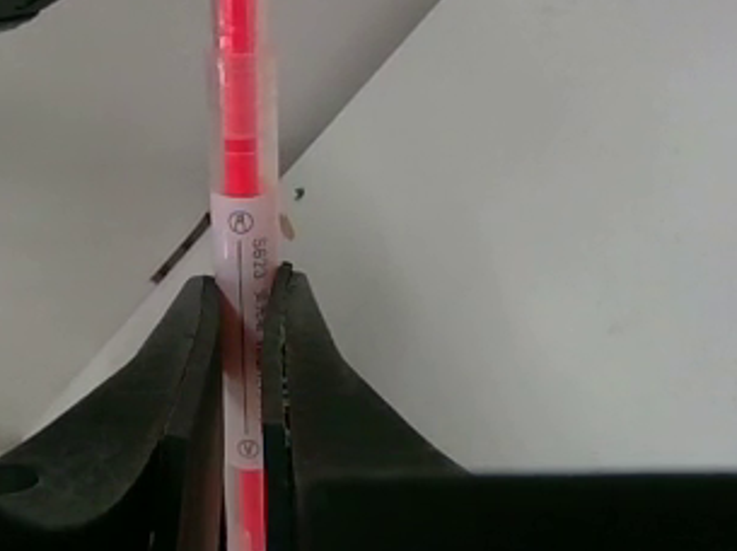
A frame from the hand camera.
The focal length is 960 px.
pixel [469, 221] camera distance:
52.1 cm
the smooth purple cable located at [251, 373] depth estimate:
no smooth purple cable in this image
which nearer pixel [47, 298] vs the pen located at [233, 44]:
the pen located at [233, 44]
